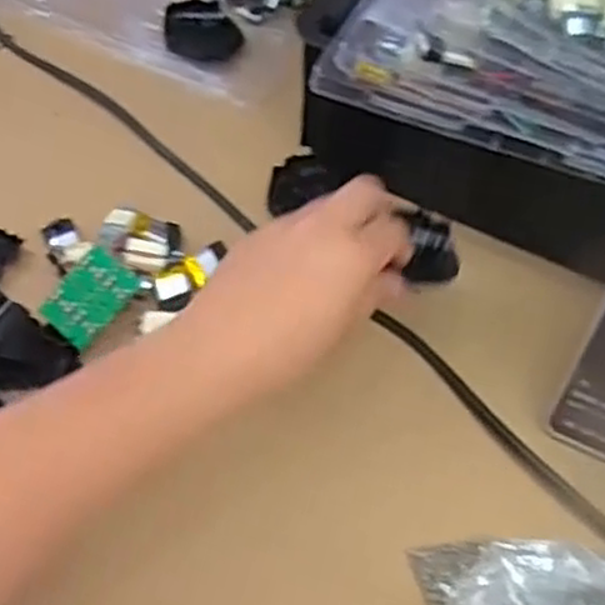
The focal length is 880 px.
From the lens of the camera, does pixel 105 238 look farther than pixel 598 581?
Yes

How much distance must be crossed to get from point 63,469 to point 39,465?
0.01m

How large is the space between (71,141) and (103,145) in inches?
0.83

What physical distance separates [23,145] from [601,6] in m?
0.36

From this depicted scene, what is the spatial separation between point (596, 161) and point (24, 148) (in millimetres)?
355

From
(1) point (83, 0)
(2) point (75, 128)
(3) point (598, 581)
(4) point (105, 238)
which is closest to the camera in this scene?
(3) point (598, 581)

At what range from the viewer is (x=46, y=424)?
0.37 meters

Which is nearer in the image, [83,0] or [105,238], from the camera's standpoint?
[105,238]

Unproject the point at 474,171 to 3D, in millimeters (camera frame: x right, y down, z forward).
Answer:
(111, -85, 597)

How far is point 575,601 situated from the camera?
0.42 metres

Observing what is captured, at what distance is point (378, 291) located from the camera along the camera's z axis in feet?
1.51

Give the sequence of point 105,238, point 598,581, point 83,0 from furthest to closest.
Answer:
point 83,0 > point 105,238 > point 598,581

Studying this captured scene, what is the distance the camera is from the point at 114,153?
59.1 cm

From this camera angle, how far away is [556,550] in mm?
407

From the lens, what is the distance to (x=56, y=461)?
373 mm

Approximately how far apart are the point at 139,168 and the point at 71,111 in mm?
72

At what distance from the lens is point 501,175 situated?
59.5 cm

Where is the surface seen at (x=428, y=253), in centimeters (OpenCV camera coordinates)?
(6.4, -2.5, 46.4)

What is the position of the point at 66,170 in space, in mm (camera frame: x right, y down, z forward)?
(-157, -87, 576)

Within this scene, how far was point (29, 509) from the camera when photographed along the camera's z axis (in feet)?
1.20

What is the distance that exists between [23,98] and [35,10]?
119 millimetres

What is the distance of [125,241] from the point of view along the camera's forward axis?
1.731 ft
